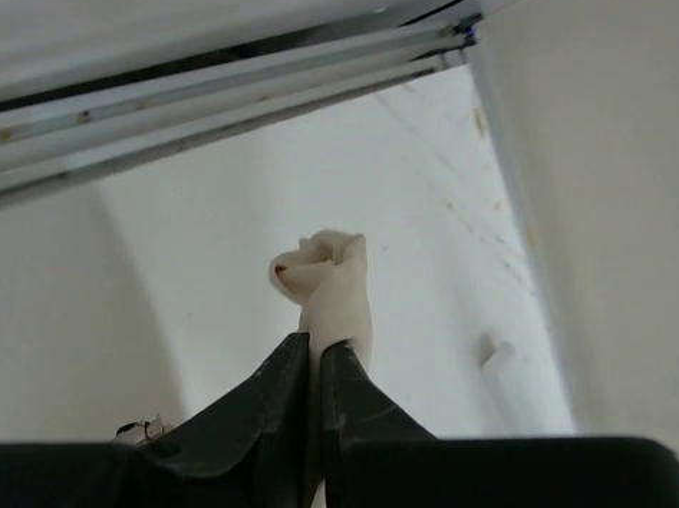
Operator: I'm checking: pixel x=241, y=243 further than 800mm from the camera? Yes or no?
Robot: No
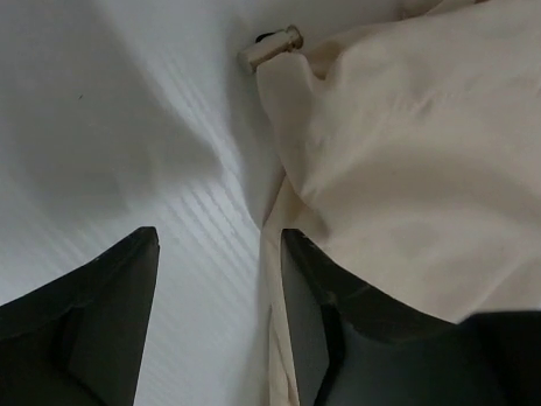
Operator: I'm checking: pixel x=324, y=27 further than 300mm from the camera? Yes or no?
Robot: No
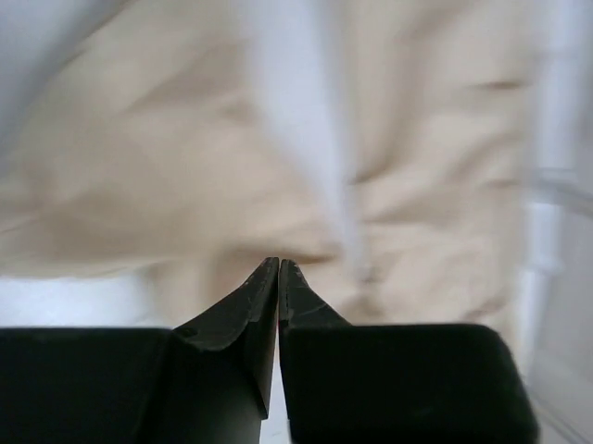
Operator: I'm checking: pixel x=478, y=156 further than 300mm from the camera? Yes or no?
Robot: Yes
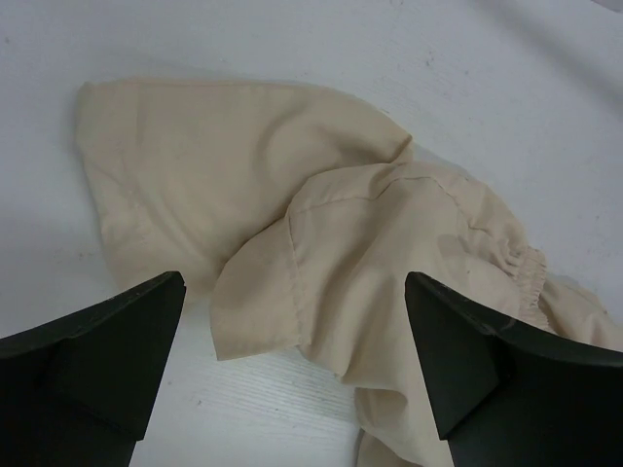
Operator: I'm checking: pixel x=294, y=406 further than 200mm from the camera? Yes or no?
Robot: Yes
